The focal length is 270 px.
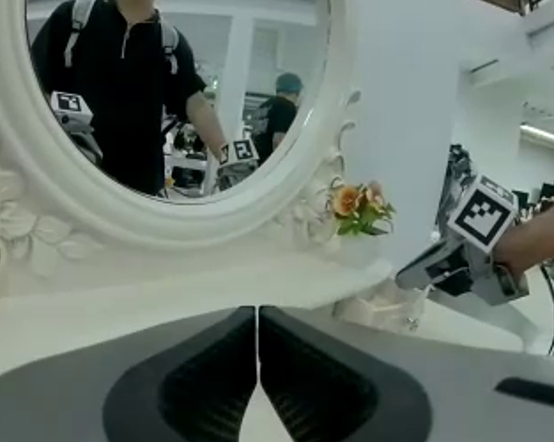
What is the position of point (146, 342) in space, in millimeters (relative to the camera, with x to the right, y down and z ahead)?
(-41, 40, 79)

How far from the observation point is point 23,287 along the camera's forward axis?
0.690 feet

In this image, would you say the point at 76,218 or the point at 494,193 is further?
the point at 494,193

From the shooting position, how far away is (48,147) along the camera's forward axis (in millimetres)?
184

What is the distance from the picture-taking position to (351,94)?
1.493ft

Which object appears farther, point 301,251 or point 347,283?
point 301,251

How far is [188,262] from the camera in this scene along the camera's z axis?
1.133ft

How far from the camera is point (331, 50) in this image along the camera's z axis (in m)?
0.421

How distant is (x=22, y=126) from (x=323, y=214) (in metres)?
0.440

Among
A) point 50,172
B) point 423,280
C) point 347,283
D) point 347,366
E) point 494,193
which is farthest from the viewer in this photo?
point 347,283

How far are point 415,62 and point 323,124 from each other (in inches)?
15.69

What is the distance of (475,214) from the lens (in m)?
0.297

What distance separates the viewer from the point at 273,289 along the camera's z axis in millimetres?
375

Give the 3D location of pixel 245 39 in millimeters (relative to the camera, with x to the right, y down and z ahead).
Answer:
(-328, -1985, 2501)

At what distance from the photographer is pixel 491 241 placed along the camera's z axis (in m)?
0.289

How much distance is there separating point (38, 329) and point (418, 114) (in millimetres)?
849

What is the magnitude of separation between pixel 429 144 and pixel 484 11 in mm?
2828

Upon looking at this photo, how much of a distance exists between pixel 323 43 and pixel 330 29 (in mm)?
30

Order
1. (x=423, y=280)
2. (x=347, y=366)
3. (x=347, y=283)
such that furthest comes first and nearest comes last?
(x=347, y=283) > (x=423, y=280) > (x=347, y=366)

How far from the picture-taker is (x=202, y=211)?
13.06 inches

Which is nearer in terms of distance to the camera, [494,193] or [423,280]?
[494,193]

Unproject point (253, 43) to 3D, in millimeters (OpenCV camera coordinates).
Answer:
(-230, -1946, 2524)

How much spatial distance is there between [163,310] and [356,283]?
0.973 feet
